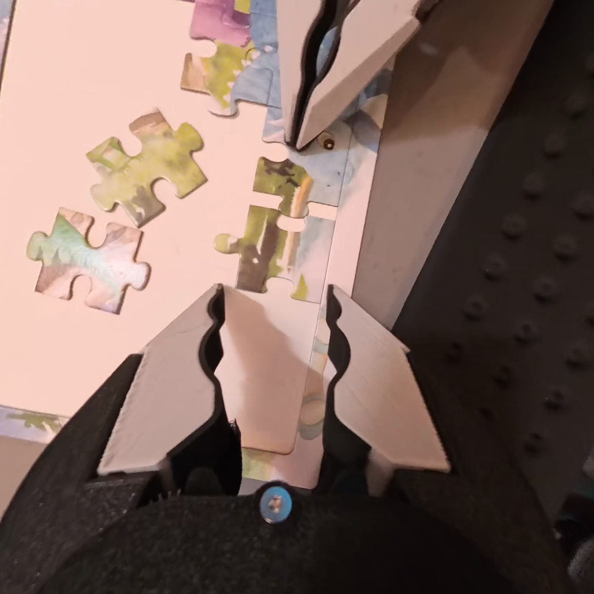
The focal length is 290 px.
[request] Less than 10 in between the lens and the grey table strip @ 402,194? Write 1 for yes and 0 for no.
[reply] 1
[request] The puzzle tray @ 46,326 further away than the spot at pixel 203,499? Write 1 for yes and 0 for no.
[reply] 1
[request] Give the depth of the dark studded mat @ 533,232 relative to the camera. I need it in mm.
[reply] 146 mm
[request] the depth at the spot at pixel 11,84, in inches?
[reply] 6 in
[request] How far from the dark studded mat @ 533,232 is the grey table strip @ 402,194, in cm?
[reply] 6 cm
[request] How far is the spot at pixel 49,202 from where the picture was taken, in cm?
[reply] 15 cm
